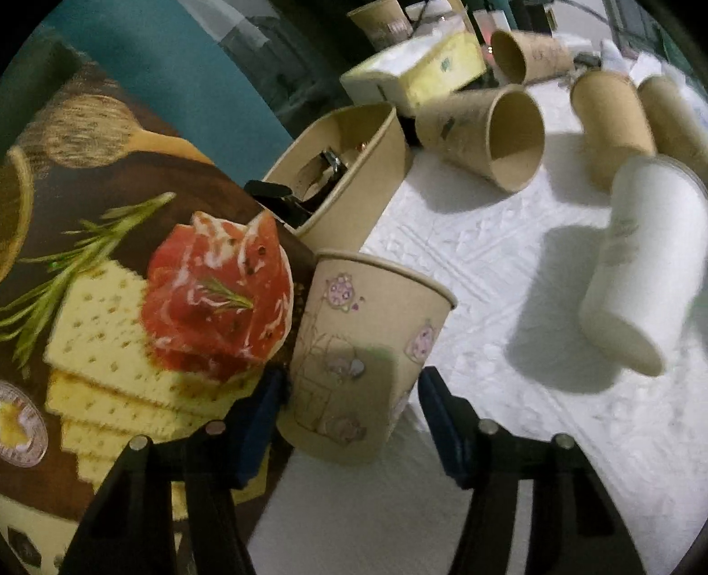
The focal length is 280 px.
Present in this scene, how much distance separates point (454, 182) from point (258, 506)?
30.3 cm

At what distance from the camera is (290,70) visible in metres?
0.71

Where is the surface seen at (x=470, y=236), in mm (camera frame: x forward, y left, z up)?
(184, -83, 37)

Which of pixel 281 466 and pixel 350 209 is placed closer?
pixel 281 466

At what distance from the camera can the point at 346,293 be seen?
102 mm

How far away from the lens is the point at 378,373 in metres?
0.10

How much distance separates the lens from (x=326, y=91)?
2.464 feet

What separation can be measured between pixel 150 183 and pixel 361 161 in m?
0.15

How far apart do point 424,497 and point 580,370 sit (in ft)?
0.36

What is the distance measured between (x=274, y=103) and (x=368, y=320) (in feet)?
3.17

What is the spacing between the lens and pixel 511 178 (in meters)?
0.18

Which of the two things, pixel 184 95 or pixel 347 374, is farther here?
pixel 184 95

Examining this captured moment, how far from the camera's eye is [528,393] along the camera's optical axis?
0.12m

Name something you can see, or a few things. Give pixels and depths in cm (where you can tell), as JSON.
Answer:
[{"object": "brown tray", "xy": [353, 173], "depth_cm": 19.6}, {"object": "cracker box", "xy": [126, 263]}]

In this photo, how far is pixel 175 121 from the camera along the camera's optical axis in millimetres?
164

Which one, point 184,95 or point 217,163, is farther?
point 217,163

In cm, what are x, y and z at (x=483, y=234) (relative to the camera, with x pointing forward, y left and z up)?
(17.9, -9.1, 3.8)

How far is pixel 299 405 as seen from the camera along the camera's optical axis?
0.10m
